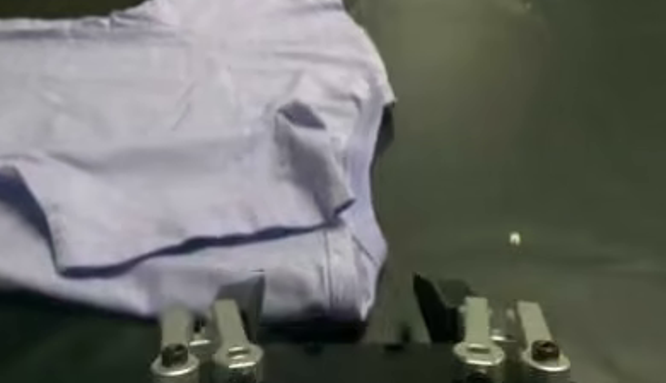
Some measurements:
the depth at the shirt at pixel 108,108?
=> 38.2 centimetres
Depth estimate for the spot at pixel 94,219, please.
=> 28.5 centimetres
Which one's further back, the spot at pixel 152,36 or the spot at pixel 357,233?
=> the spot at pixel 152,36
